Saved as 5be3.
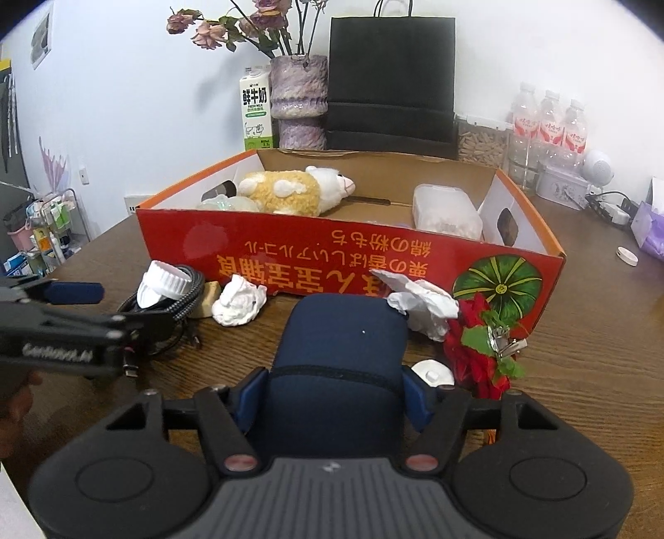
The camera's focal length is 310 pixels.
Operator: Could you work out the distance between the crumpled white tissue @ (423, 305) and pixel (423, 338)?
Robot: about 0.045 m
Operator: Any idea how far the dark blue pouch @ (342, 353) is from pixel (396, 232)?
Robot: about 0.078 m
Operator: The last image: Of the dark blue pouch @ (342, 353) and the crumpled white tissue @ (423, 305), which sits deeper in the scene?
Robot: the crumpled white tissue
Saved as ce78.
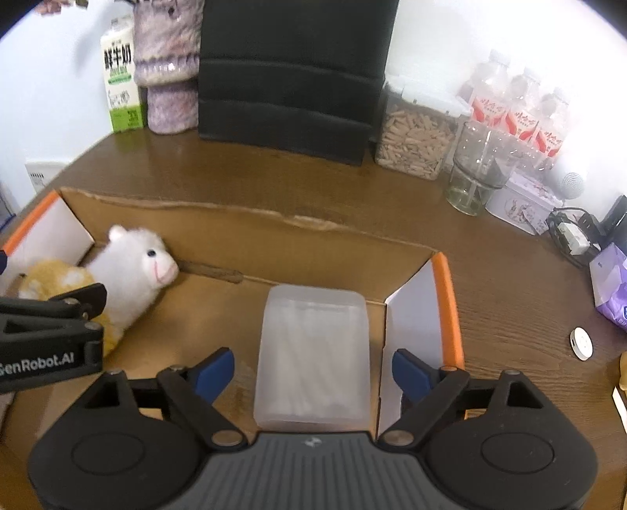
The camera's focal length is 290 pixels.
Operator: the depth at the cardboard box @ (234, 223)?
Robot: about 0.189 m
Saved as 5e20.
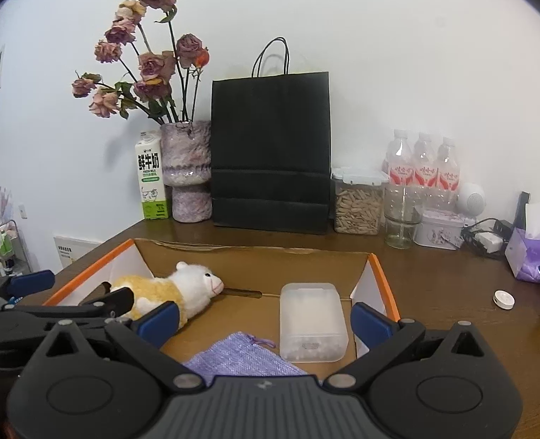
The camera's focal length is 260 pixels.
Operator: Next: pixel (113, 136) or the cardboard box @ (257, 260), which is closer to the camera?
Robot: the cardboard box @ (257, 260)
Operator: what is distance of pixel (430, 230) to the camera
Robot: about 0.461 m
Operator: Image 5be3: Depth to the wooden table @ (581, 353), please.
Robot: about 0.180 m
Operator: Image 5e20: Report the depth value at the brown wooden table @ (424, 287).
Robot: about 0.339 m
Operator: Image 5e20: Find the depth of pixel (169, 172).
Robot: about 0.571 m
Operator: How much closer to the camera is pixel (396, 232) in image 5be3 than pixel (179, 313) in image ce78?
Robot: 0.035 m
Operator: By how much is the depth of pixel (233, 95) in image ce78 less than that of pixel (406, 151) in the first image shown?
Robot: 0.214 m
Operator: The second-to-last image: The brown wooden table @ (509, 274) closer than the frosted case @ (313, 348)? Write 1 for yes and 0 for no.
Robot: 0
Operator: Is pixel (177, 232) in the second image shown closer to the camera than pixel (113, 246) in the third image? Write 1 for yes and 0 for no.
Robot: 1
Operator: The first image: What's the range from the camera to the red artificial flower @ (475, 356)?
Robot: about 0.143 m
